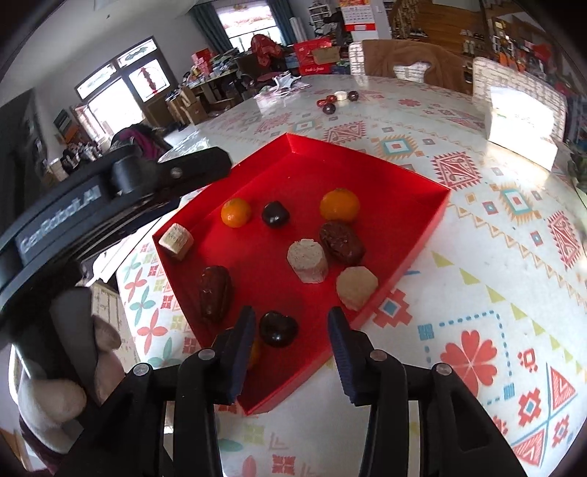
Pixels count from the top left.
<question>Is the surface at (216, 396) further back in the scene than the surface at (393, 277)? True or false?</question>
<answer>false</answer>
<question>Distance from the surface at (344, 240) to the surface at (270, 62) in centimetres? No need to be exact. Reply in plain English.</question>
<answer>They're about 370 cm apart.</answer>
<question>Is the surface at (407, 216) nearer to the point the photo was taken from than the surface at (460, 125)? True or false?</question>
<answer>true</answer>
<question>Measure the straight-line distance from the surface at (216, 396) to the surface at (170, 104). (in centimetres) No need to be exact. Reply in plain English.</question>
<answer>They're about 497 cm apart.</answer>
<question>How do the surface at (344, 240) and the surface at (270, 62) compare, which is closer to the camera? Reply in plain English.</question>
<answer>The surface at (344, 240) is nearer.</answer>
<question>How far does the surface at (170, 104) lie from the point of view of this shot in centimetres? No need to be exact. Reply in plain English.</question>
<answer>Its depth is about 326 cm.</answer>
